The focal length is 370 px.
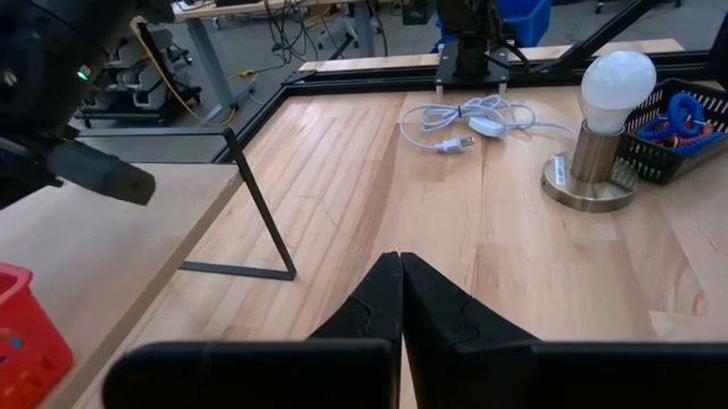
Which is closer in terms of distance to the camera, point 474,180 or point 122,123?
point 474,180

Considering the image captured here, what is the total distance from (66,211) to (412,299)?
32.7cm

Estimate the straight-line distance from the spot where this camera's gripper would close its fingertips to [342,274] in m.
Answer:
0.28

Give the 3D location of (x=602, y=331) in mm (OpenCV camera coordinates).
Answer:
(193, 101, 299)

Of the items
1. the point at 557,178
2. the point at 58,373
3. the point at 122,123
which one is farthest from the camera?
the point at 122,123

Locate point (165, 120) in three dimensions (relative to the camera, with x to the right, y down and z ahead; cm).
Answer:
(-155.6, -67.4, 282.4)

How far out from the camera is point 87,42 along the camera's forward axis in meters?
0.21

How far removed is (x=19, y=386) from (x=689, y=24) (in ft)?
12.48

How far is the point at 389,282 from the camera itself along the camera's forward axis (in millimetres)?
83

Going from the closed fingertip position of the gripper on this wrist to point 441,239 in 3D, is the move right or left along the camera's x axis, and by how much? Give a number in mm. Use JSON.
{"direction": "right", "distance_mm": 72}

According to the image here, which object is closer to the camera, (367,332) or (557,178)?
(367,332)

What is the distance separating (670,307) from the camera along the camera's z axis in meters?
0.30

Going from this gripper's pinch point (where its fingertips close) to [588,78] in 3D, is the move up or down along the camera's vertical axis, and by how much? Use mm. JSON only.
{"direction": "up", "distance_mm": 144}

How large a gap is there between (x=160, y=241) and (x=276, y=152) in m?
0.38

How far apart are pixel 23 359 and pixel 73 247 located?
0.12 metres

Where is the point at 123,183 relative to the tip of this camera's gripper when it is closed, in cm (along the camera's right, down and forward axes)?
(-15.1, -3.3, 10.1)

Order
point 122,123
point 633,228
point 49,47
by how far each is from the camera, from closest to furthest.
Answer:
point 49,47, point 633,228, point 122,123

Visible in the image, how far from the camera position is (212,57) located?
2.70 m

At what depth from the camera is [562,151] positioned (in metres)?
0.48

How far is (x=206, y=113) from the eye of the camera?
2.92 metres

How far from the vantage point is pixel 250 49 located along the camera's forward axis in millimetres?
3722

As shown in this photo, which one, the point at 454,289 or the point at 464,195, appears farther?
the point at 464,195

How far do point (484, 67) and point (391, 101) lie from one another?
170 millimetres

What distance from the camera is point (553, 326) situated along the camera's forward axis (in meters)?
0.31

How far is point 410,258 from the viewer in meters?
0.10

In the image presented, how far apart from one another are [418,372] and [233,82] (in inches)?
140.92

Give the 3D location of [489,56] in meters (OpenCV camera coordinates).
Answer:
(0.215, -0.267, 0.643)
